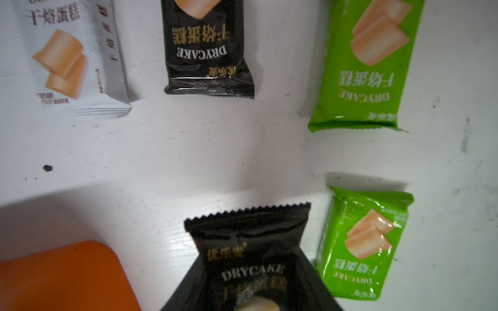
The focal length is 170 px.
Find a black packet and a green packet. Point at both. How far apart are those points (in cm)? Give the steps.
Black packet: at (206, 66), depth ≈ 9.7 cm
Green packet: at (372, 27), depth ≈ 9.0 cm
Gap in the image plane ≈ 8.9 cm
Depth gap = 9.7 − 9.0 = 0.7 cm
Total distance = √(gap in the image plane² + depth gap²) = √(8.9² + 0.7²) = 8.9 cm
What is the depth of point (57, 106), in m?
0.104
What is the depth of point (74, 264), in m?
0.122
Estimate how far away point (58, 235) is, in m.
0.137
